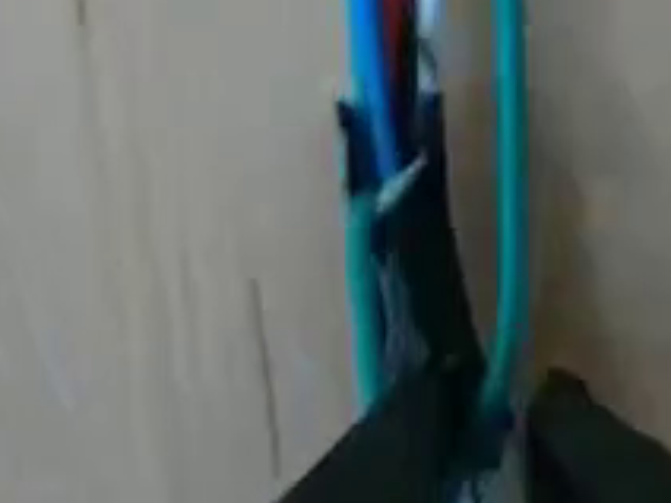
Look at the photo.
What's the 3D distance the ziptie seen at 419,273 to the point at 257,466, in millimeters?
33 millimeters.
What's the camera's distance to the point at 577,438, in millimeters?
89 millimeters.
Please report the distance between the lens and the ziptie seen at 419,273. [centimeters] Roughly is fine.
11 centimeters.
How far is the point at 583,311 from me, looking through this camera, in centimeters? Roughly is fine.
12 centimeters.
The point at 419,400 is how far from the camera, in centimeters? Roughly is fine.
10 centimeters.
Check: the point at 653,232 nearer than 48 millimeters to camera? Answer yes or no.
No.
